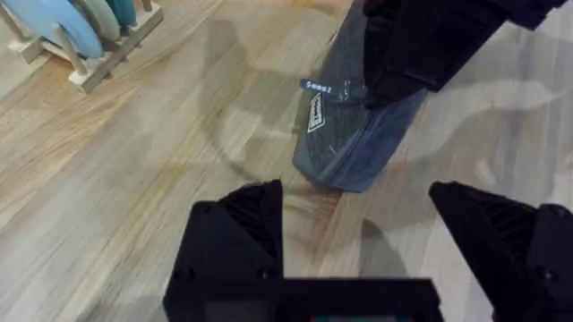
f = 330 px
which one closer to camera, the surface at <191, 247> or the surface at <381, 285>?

the surface at <381, 285>

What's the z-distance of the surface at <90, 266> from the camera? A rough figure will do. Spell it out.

twenty-five centimetres

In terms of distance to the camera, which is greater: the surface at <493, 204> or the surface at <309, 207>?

the surface at <309, 207>

